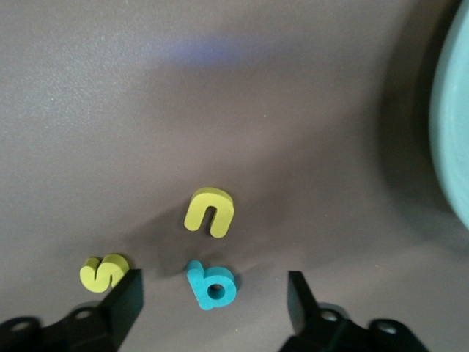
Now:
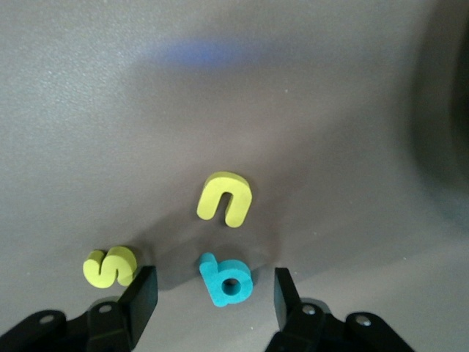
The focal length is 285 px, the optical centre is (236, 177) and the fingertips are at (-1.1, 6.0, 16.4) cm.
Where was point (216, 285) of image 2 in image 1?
[202, 290]
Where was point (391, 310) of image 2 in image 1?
[367, 309]
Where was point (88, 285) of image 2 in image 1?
[84, 290]
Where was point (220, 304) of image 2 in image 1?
[207, 308]
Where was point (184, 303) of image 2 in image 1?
[172, 307]
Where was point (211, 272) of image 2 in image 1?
[198, 278]
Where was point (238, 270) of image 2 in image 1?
[222, 276]
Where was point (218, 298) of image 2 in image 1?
[204, 302]
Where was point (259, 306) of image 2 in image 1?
[243, 310]
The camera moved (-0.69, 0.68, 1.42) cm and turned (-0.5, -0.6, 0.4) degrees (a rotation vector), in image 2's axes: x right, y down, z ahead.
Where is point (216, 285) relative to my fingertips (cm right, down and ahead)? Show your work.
Same point in image 1: (202, 290)
Lens distortion: small
Without the rotation = (202, 290) rotated by (0.5, 0.6, -0.4) degrees = (206, 287)
Parallax in x = 206 - 216 = -10 px
Pixels from centre = 206 - 236 = -30 px
Depth = (focal length * move right - pixels from centre * move ahead) / parallax = (285 * (-0.69) - (-30) * 1.42) / (-10) = (-196.65 - (-42.6)) / (-10) = -154.05 / (-10) = 15.4 cm
Right of the camera = (x - centre x) * depth / focal length = (216 - 236) * 15.4 / 285 = -1.1 cm
Down from the camera = (y - centre y) * depth / focal length = (285 - 177) * 15.4 / 285 = 5.8 cm
Offset = (right, down, depth) - fingertips = (-1.1, 5.8, 15.4) - (-1.1, 6.0, 16.4) = (0.0, -0.2, -1.0) cm
Would closing now pinch that exact spot? yes
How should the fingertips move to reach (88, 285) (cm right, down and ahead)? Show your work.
Same point in image 1: (84, 290)
Lens distortion: small
Without the rotation = (84, 290) rotated by (0.5, 0.6, -0.4) degrees = (89, 288)
Parallax in y = 288 - 285 = 3 px, too small to triangulate
Depth: about 15.5 cm
Right of the camera: about -8.2 cm
Down from the camera: about 6.0 cm
Offset = (right, down, depth) - fingertips = (-8.2, 6.0, 15.5) - (-1.1, 6.0, 16.4) = (-7.1, 0.0, -0.9) cm
Would closing now pinch that exact spot? no
